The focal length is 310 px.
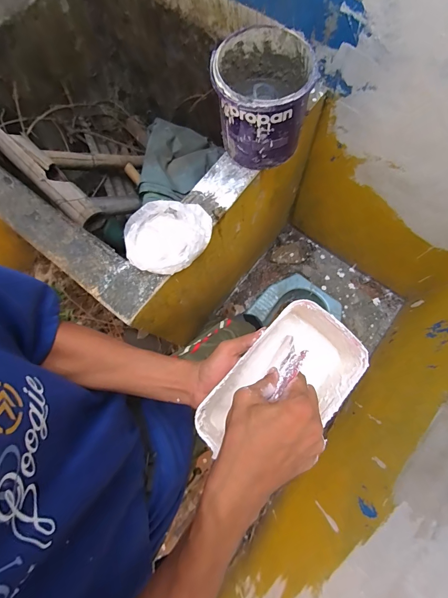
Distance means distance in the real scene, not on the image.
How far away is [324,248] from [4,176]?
3.859ft

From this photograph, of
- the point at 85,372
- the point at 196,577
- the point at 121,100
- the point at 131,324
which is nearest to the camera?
the point at 196,577

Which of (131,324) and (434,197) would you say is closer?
(131,324)

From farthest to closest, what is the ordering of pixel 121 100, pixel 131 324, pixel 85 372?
pixel 121 100, pixel 131 324, pixel 85 372

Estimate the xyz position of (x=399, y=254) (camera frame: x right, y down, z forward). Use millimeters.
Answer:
(641, -164, 1083)

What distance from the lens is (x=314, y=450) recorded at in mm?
268

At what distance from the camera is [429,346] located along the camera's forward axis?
0.88 m

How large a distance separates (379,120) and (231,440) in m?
0.80

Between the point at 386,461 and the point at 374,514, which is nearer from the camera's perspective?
the point at 374,514

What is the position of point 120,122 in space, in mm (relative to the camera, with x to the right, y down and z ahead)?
(-446, -778, 1360)

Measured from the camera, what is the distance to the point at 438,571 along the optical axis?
17.85 inches

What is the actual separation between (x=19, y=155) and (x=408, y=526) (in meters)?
1.19

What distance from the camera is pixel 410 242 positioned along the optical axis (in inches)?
38.91

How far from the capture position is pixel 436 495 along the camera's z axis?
1.767ft

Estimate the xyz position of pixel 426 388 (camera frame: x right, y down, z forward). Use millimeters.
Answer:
(515, 224, 773)

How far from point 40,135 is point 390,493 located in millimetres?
1492

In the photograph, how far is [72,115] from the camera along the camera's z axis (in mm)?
1165

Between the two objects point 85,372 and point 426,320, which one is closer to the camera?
point 85,372

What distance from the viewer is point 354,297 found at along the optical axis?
53.44 inches

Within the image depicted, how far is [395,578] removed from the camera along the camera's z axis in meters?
0.52

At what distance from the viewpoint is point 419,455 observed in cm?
63.7

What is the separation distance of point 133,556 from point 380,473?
0.60 m

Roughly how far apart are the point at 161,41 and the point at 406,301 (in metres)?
1.31
